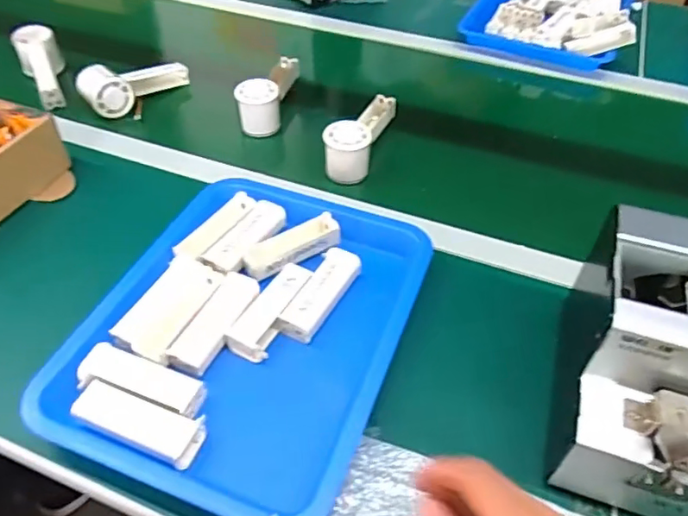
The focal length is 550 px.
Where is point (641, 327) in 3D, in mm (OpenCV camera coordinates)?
(196, 46, 364)

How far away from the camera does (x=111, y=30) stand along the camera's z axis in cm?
130.6

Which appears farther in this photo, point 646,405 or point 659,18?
point 659,18

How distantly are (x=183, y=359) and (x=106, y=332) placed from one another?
75mm

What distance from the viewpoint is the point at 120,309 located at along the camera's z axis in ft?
1.665

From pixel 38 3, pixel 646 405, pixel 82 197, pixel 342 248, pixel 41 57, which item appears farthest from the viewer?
pixel 38 3

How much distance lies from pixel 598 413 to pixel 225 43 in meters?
1.030

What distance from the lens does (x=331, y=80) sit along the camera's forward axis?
1249 mm

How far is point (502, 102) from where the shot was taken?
131.7cm

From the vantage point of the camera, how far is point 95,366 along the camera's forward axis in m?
0.470

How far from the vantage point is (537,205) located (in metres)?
0.874

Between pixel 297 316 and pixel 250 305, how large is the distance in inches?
1.87

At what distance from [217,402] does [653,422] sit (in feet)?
1.095

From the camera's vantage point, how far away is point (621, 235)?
0.418m

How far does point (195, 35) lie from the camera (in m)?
1.167

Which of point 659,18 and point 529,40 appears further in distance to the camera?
point 659,18

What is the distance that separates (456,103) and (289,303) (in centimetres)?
102.7

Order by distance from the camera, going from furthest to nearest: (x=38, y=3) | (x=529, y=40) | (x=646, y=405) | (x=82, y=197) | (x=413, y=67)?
1. (x=38, y=3)
2. (x=413, y=67)
3. (x=529, y=40)
4. (x=82, y=197)
5. (x=646, y=405)

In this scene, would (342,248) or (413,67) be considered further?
(413,67)

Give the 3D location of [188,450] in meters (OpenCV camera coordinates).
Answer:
(-0.122, 0.152, 0.435)

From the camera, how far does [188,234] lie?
577 millimetres

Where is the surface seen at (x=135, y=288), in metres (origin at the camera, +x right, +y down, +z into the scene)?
(-0.199, 0.029, 0.527)

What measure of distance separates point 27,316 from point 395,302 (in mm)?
429
